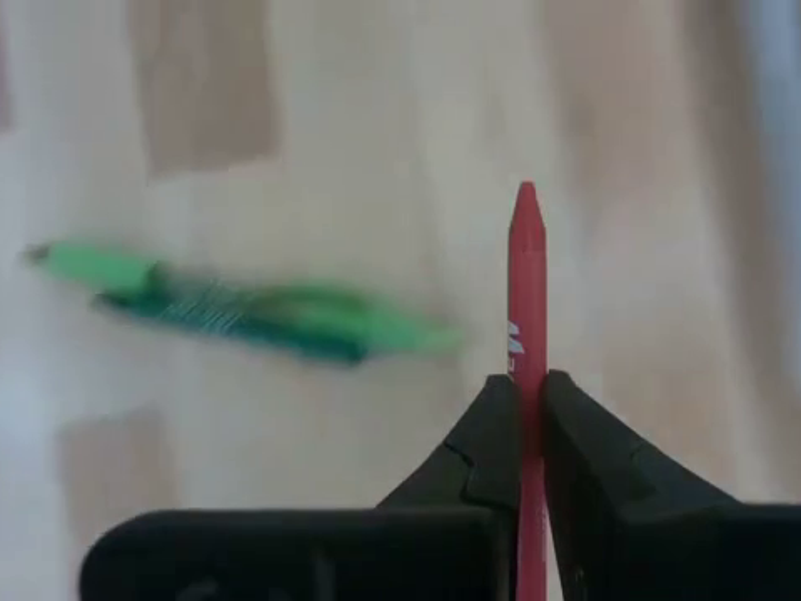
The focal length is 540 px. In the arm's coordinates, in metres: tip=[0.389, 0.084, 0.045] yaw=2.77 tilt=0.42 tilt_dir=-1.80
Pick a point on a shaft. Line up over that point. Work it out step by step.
Shaft: at (523, 361)
Where the gripper would land: (517, 376)
Offset right in the image ≈ 0.000 m
Offset up in the image ≈ 0.009 m
Image right, in the arm's axes = (cos(yaw), sin(yaw)) = (cos(2.77), sin(2.77)) = (-0.932, 0.363)
Image up, in the arm's axes = (-sin(yaw), cos(yaw)) = (-0.363, -0.932)
Move = offset right * image right + offset up * image up = 0.000 * (-0.932, 0.363) + 0.009 * (-0.363, -0.932) = (-0.003, -0.008) m
Goal = tip + move = (0.389, 0.084) + (-0.003, -0.008) = (0.386, 0.076) m
Length of the move = sqrt((-0.003)^2 + (-0.008)^2) = 0.009 m
Lined up before moving (within 0.02 m)? 0.009 < 0.02, so yes
